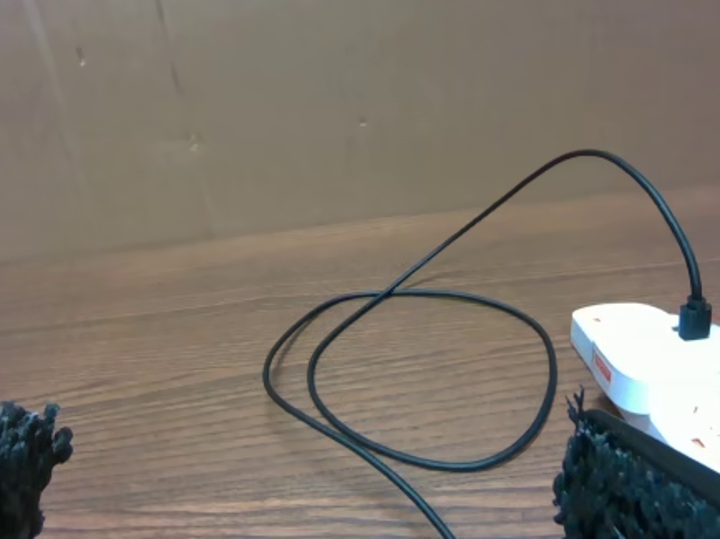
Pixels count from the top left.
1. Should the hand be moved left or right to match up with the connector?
Right
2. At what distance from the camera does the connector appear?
283 millimeters
